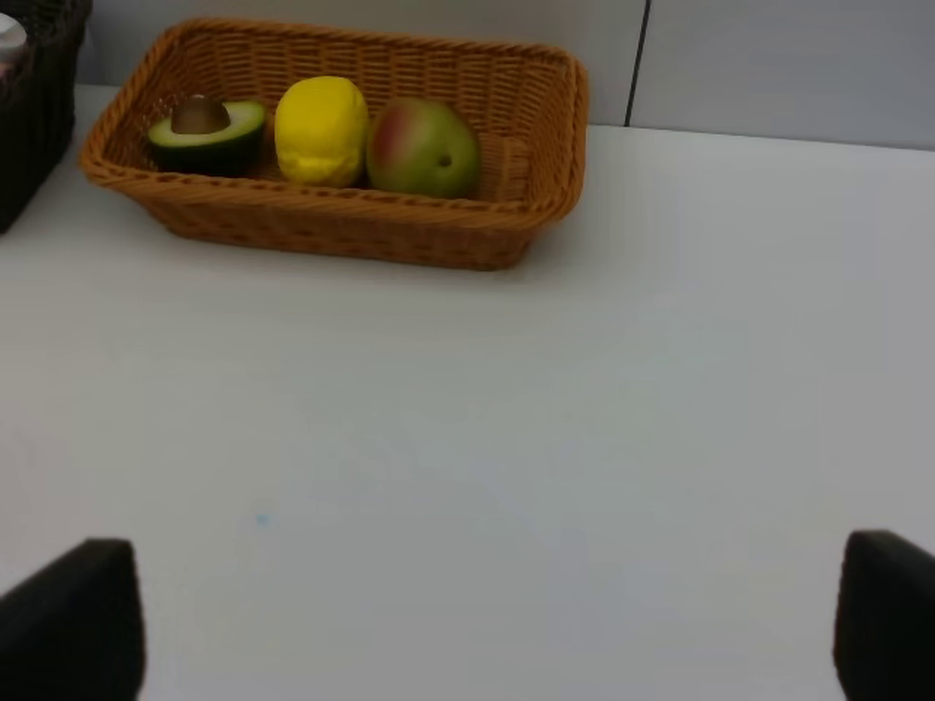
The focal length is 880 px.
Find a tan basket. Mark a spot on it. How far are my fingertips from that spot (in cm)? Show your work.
Where the fingertips would meet: pixel (501, 582), depth: about 12.0 cm
Tan basket: pixel (520, 94), depth: about 63.0 cm
Ahead = object depth - fingertip depth = 63.0 - 12.0 = 51.0 cm
Right of the fingertips: about 3.4 cm
Down from the fingertips: about -21.8 cm
Straight-line distance = sqrt(ahead^2 + right^2 + down^2) = sqrt(51.0^2 + 3.4^2 + (-21.8)^2) = 55.6 cm
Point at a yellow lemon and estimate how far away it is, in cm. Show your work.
Pixel: (323, 110)
Opposite edges: (275, 131), (365, 131)
Size in pixels = 365 - 275 = 90 px
Physical size: about 5.6 cm
Depth = focal length * physical size / size in pixels = 880 * 5.6 / 90 = 54.8 cm
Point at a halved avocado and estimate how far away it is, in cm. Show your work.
Pixel: (225, 152)
Opposite edges: (149, 138), (262, 138)
Size in pixels = 262 - 149 = 113 px
Physical size: about 6.9 cm
Depth = focal length * physical size / size in pixels = 880 * 6.9 / 113 = 53.7 cm
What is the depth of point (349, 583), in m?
0.413
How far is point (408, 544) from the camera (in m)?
0.428
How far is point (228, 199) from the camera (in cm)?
50.1
